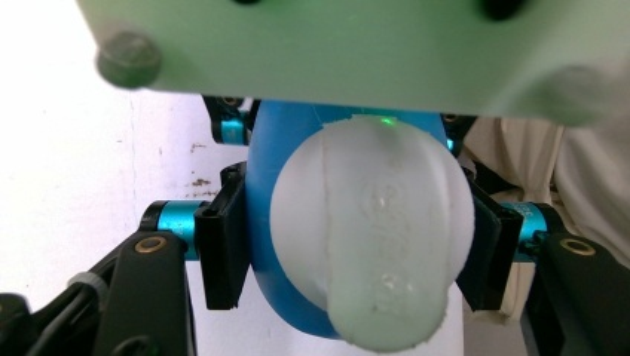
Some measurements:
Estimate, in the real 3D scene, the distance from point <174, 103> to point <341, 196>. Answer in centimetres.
28.6 cm
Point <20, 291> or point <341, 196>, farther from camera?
point <20, 291>
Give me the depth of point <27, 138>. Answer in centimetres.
29.6 cm
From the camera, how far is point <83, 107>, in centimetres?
29.7 cm
